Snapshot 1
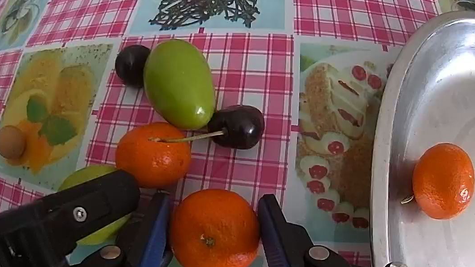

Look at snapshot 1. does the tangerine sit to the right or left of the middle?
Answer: left
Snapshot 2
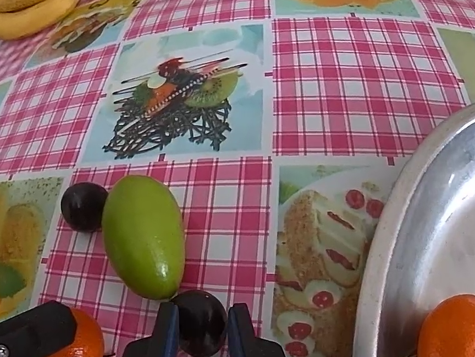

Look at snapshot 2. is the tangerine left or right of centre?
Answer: right
